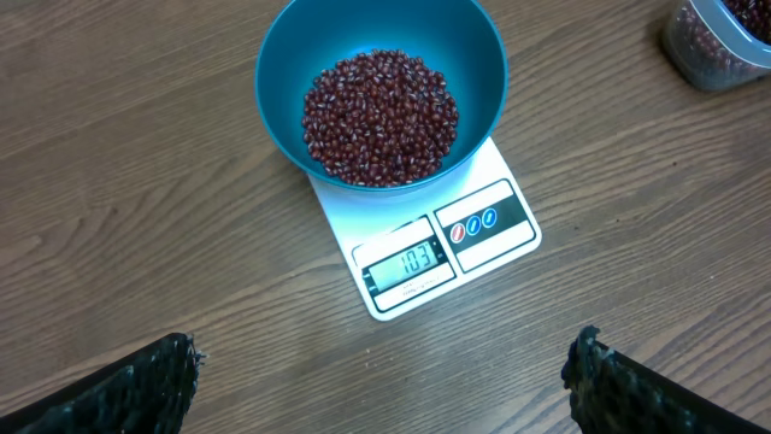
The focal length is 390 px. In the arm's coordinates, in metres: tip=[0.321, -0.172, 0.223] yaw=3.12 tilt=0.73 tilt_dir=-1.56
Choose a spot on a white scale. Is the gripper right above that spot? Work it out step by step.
White scale: at (427, 236)
Where the gripper would land: (391, 336)
Error right in the picture ≈ 0.028 m
Error up in the picture ≈ 0.077 m
Picture right, in the arm's axes = (cos(yaw), sin(yaw)) = (cos(3.12), sin(3.12)) = (-1.000, 0.022)
Picture up, in the arm's axes = (-sin(yaw), cos(yaw)) = (-0.022, -1.000)
Move = error right × picture right + error up × picture up = 0.028 × (-1.000, 0.022) + 0.077 × (-0.022, -1.000) = (-0.030, -0.076) m
Goal = tip + move = (0.321, -0.172) + (-0.030, -0.076) = (0.291, -0.248) m
Distance to move = √((-0.030)² + (-0.076)²) = 0.082 m
Lined up (within 0.02 m)? 0.082 ≥ 0.02, so no
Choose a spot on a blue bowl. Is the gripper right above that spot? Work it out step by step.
Blue bowl: at (325, 30)
Where the gripper would land: (391, 336)
Error right in the picture ≈ -0.052 m
Error up in the picture ≈ 0.230 m
Picture right, in the arm's axes = (cos(yaw), sin(yaw)) = (cos(3.12), sin(3.12)) = (-1.000, 0.022)
Picture up, in the arm's axes = (-sin(yaw), cos(yaw)) = (-0.022, -1.000)
Move = error right × picture right + error up × picture up = -0.052 × (-1.000, 0.022) + 0.230 × (-0.022, -1.000) = (0.047, -0.231) m
Goal = tip + move = (0.321, -0.172) + (0.047, -0.231) = (0.368, -0.403) m
Distance to move = √(0.047² + (-0.231)²) = 0.236 m
Lined up (within 0.02 m)? 0.236 ≥ 0.02, so no
